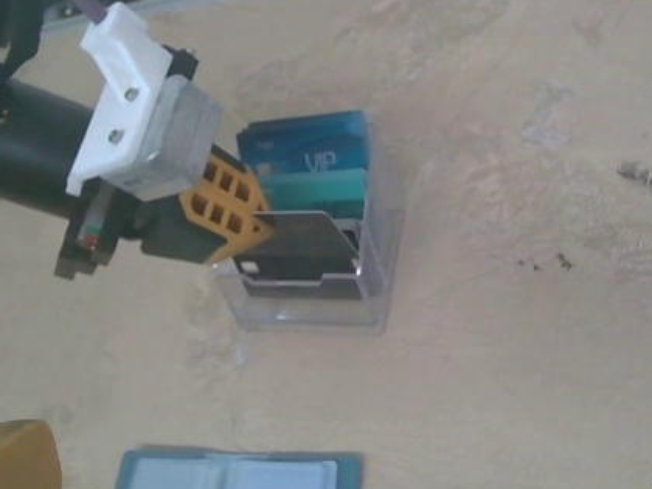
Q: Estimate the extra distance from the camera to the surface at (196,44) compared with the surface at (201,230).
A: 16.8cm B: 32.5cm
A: B
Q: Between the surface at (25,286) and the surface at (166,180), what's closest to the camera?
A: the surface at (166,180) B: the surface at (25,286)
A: A
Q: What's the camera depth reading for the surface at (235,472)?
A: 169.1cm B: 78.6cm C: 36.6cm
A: C
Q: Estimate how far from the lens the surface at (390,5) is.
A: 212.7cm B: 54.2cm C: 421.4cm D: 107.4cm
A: B
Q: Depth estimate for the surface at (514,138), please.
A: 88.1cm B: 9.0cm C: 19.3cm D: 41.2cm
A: D
